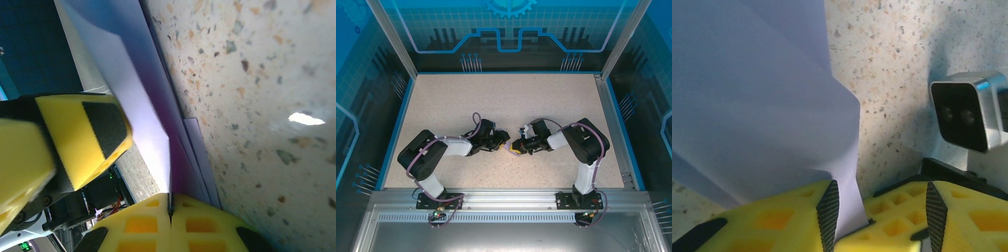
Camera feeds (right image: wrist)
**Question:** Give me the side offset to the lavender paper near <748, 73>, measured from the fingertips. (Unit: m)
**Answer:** left 0.041

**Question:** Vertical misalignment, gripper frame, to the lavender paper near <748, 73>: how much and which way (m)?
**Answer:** up 0.044

